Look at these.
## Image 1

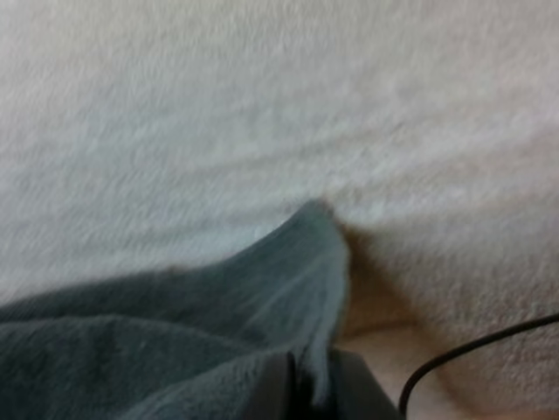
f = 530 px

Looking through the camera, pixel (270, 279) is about thirty-four centimetres away.
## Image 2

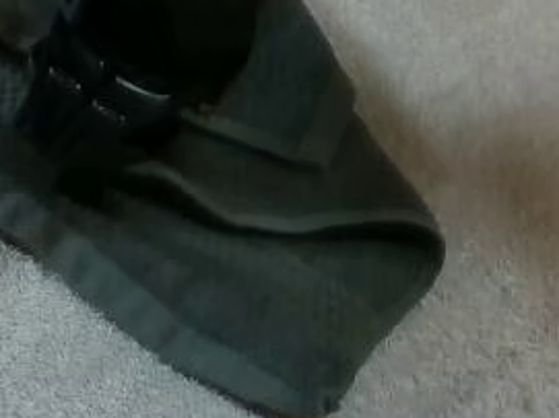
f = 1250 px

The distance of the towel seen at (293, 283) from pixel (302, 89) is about ten centimetres.
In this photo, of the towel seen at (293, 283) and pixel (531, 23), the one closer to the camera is the towel seen at (293, 283).
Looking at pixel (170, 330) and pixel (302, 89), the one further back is pixel (302, 89).
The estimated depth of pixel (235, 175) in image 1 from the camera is forty-one centimetres.
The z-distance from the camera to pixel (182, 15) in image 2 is thirty-nine centimetres.
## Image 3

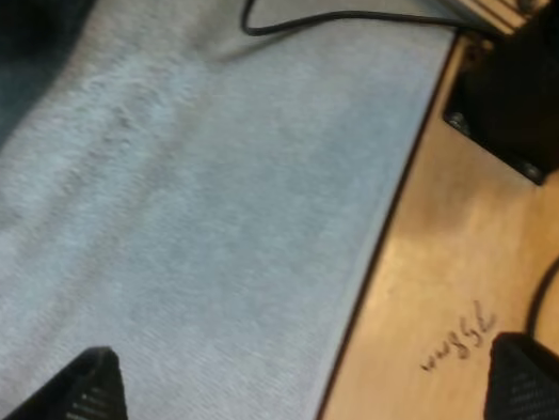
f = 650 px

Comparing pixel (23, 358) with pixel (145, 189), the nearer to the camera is pixel (23, 358).
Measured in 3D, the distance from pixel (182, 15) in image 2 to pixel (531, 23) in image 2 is twenty-nine centimetres.
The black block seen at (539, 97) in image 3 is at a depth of forty centimetres.
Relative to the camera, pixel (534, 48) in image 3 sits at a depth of thirty-nine centimetres.
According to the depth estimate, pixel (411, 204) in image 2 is fifty-three centimetres from the camera.
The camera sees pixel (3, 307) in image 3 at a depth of twenty-nine centimetres.
